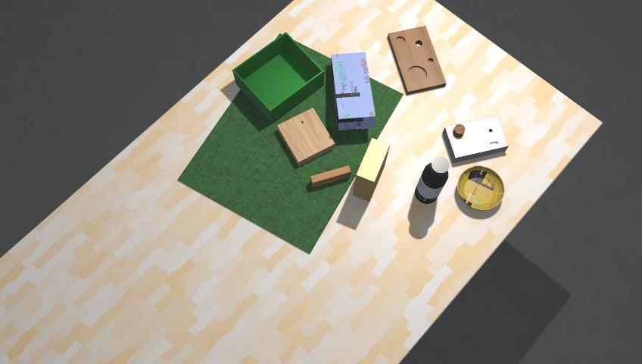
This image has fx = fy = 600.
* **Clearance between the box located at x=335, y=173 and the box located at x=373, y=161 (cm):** 1.7
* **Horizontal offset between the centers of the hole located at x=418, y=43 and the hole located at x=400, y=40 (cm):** 3.8
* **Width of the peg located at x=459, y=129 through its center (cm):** 2.1
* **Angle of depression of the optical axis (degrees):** 70
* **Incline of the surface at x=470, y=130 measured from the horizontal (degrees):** 0
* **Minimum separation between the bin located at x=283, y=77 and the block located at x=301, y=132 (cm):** 1.6
